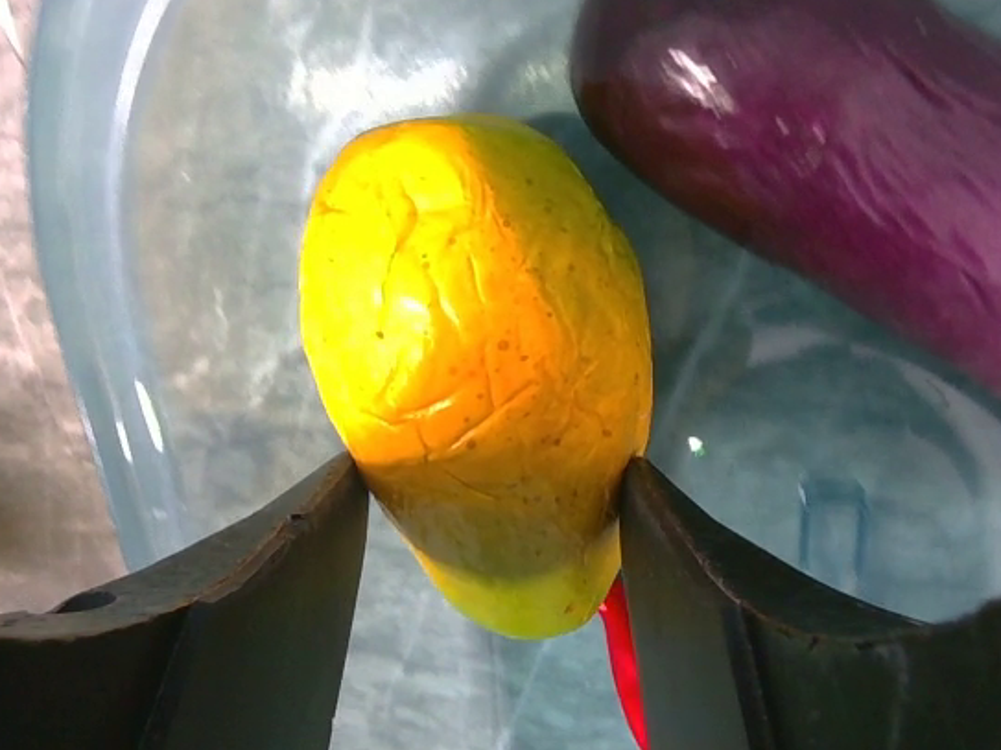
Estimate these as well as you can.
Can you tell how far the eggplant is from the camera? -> 10.0cm
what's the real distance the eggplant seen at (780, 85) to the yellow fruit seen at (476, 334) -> 5.6cm
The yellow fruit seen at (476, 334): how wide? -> 5.9cm
